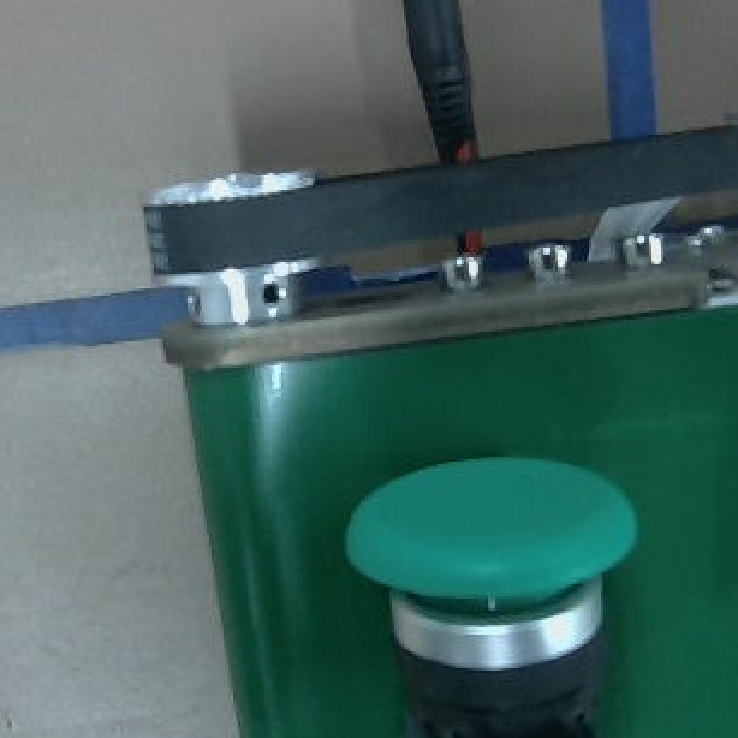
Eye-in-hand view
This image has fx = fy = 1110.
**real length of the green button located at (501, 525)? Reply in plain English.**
I'd say 4.3 cm.

